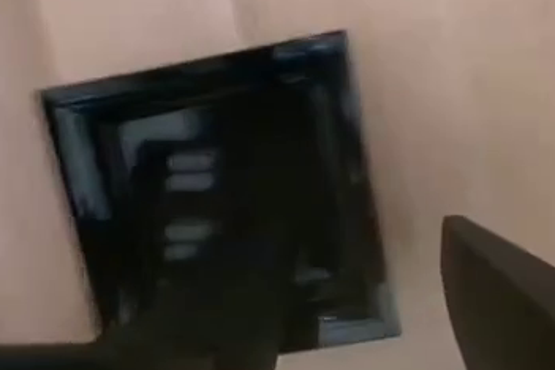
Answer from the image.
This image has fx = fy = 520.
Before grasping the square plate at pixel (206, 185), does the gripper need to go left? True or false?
true

